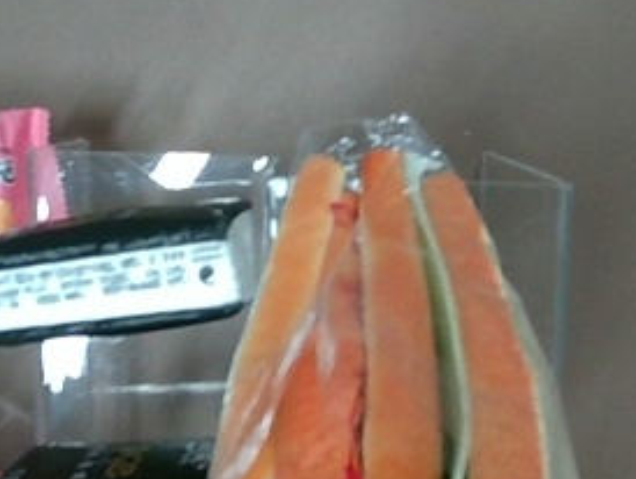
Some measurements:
(1) The spot at pixel <365, 159> is how far from the camera?
Solution: 204 mm
(2) Find the distance between the spot at pixel <535, 296> and the camera.
Solution: 368 mm
(3) what depth is the spot at pixel <302, 305> at
Solution: 161 mm
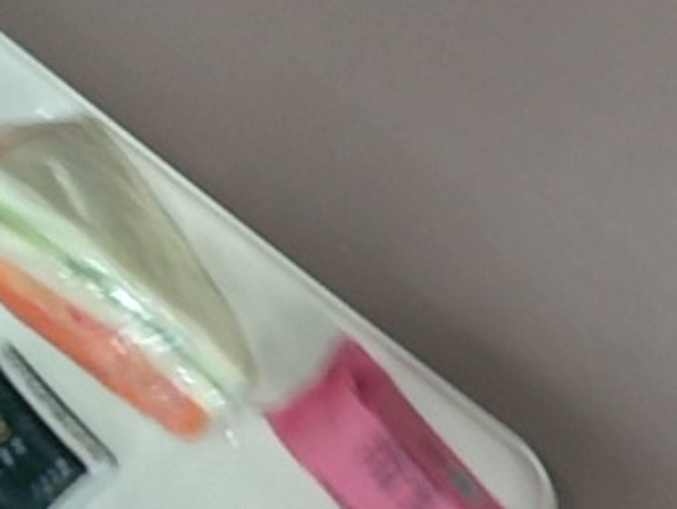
(4) The spot at pixel <465, 439> is how far from the camera?
Solution: 426 mm
(5) Find the distance between the spot at pixel <515, 305> and the camera.
Solution: 430 mm
(6) what depth is the spot at pixel <623, 221> at
Solution: 418 mm
